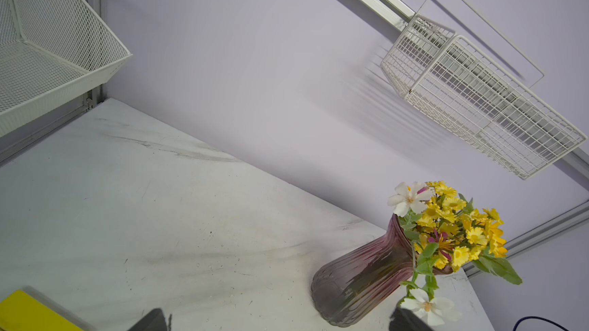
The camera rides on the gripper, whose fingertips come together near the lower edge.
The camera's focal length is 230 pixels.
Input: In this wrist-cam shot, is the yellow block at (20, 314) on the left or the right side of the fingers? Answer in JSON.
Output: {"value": "left"}
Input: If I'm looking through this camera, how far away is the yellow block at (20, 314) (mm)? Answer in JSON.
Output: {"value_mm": 240}
